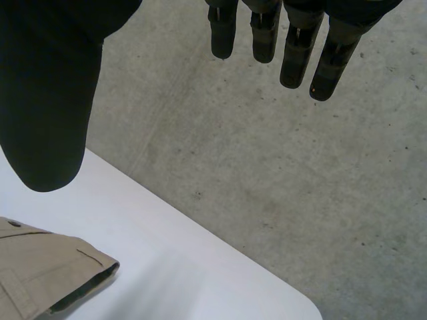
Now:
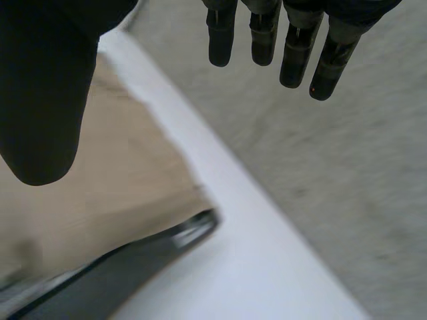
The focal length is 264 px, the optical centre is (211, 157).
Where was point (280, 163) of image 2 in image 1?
[176, 177]
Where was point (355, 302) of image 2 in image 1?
[257, 263]
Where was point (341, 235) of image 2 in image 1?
[236, 219]
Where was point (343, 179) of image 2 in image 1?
[225, 176]
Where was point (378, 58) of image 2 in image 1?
[224, 81]
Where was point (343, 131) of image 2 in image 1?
[215, 141]
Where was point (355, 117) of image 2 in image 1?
[221, 128]
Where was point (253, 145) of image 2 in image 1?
[150, 168]
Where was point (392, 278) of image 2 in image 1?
[275, 237]
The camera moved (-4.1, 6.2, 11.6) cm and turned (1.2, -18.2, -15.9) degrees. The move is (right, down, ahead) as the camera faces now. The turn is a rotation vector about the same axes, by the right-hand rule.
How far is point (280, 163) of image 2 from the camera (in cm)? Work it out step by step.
Same point in image 1: (176, 177)
Lens distortion: small
Corrected for the turn = (176, 177) rotated by (-1.2, 18.2, 15.9) degrees = (255, 184)
Shift in x = 255 - 280 = -25 px
Pixels from centre = 255 - 211 = 44 px
Depth = (focal length × move right - pixels from centre × move ahead) / shift = (264 × (-4.1) - 44 × 11.6) / (-25) = (-1082.4 - 510.4) / (-25) = -1592.8 / (-25) = 63.7 cm
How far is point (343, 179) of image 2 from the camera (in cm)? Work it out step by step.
Same point in image 1: (225, 176)
Lens distortion: small
Corrected for the turn = (225, 176) rotated by (-1.2, 18.2, 15.9) degrees = (305, 199)
Shift in x = 305 - 343 = -38 px
Pixels from centre = 305 - 211 = 94 px
Depth = (focal length × move right - pixels from centre × move ahead) / shift = (264 × (-4.1) - 94 × 11.6) / (-38) = (-1082.4 - 1090.4) / (-38) = -2172.8 / (-38) = 57.2 cm
